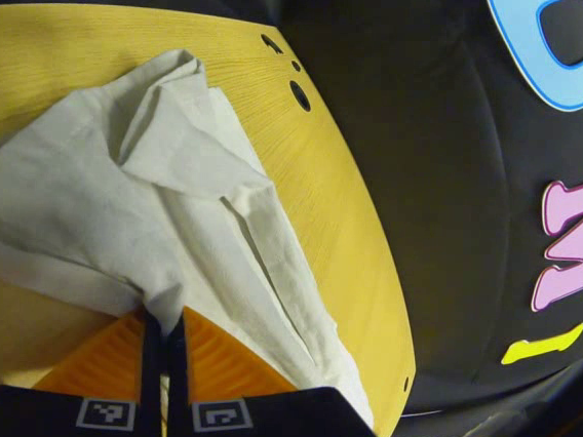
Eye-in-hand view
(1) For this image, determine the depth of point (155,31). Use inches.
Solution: 8.2in
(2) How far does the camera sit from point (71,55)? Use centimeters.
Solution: 12.9cm
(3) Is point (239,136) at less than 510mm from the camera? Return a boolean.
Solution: true
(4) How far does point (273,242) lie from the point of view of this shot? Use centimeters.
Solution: 23.2cm
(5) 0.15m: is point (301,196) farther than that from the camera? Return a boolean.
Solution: true
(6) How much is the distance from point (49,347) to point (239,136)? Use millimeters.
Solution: 215mm
